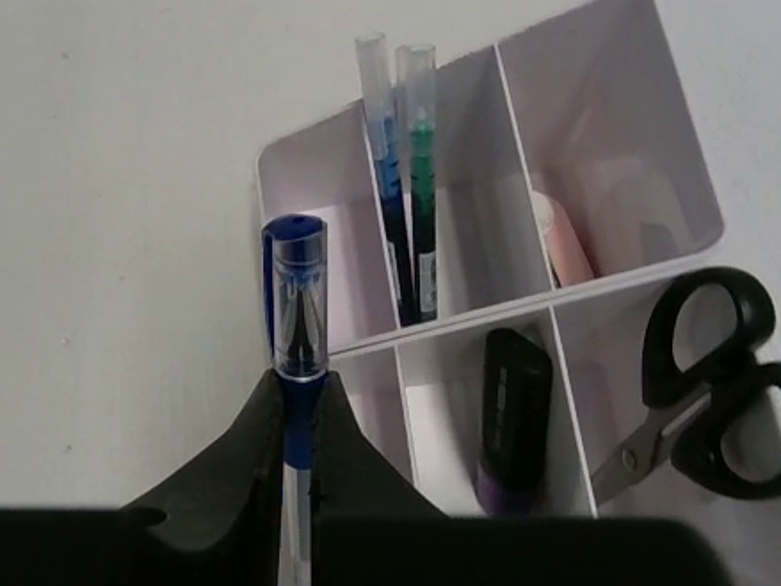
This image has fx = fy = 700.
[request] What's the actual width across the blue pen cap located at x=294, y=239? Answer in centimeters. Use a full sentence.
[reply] The physical width of the blue pen cap located at x=294, y=239 comes out to 1.1 cm.
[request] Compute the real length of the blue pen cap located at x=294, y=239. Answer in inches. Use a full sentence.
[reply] The actual length of the blue pen cap located at x=294, y=239 is close to 1.3 in.
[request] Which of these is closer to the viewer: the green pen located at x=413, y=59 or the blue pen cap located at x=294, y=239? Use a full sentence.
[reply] Looking at the green pen located at x=413, y=59 and the blue pen cap located at x=294, y=239, what sits nearer the lens is the blue pen cap.
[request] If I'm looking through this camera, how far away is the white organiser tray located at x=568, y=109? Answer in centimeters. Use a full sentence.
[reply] Looking through the camera, the white organiser tray located at x=568, y=109 is about 28.9 cm away.
